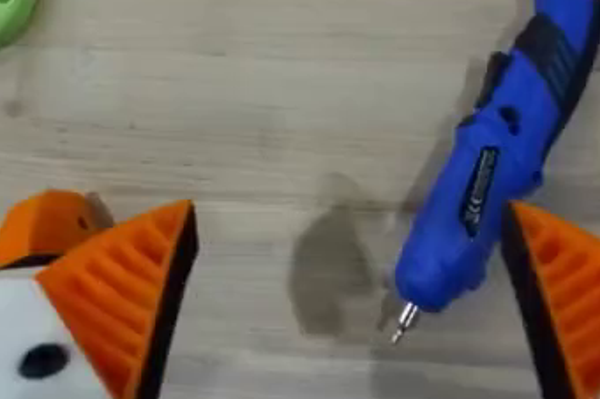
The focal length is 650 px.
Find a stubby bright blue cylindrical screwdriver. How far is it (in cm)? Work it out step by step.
Location: (498, 184)
Opposite edges: (454, 140), (541, 181)
Span in pixels = sqrt((541 - 454)**2 + (181 - 140)**2) = 96 px
True span ~ 5.4 cm
Distance = focal length * true span / span in pixels = 650 * 5.4 / 96 = 36.6 cm
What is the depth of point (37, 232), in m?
0.330
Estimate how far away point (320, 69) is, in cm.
40.4
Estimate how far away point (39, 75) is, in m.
0.413
